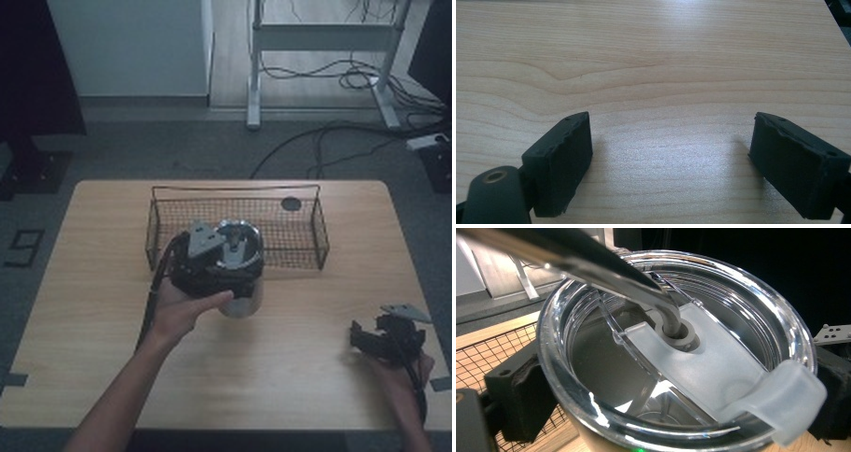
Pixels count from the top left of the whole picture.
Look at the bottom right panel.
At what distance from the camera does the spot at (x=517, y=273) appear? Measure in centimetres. 169.8
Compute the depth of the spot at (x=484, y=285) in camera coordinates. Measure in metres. 1.483
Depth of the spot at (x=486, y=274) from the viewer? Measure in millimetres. 1648
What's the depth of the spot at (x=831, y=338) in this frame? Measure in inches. 10.4
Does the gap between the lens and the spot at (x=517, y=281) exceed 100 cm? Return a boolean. true
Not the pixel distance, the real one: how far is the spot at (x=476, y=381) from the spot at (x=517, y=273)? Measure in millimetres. 1731
